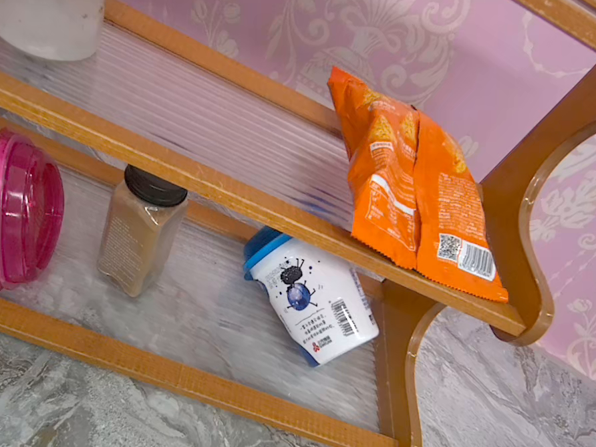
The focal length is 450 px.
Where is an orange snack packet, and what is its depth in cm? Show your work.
Location: (380, 123)
Edge pixels: (372, 89), (398, 265)
Size in the image = √((398 - 372)² + (265 - 89)²) = 178 px
Physical size ≈ 11.4 cm
Distance from the camera = focal length · physical size / size in the image = 450 · 11.4 / 178 = 28.8 cm
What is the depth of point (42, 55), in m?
0.262
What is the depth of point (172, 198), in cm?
29.8
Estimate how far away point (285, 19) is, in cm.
46.0
